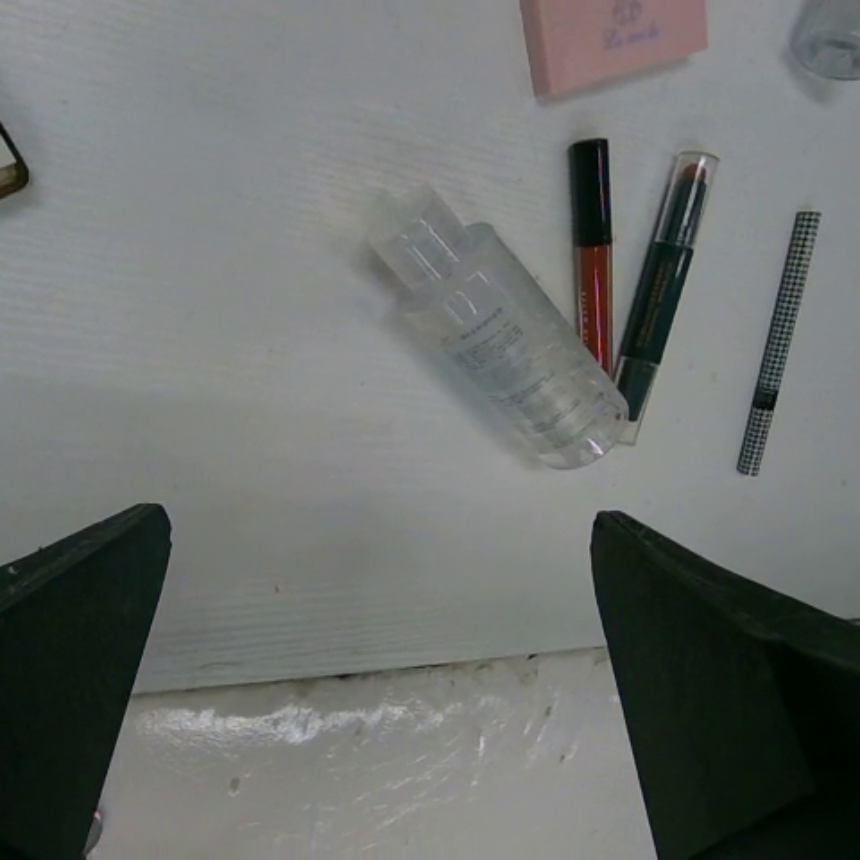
Input: Which way could the red pencil @ (x=592, y=251) slide in the image and risk hitting the checkered pencil @ (x=778, y=341), left or right?
Output: right
Input: A speaker who always confuses left and right asks for 'the right one' of the checkered pencil @ (x=778, y=341) and the red pencil @ (x=592, y=251) in this picture. Which do they actually want, the red pencil @ (x=592, y=251) or the checkered pencil @ (x=778, y=341)?
Output: the red pencil
Input: If the dark green pencil @ (x=665, y=289) were pushed directly away from the centre of the photo, which way would it move in the image, right or left?
Output: right
Input: If the image were rotated by two quarter turns, would the dark green pencil @ (x=665, y=289) sit on the right or left?
Output: left
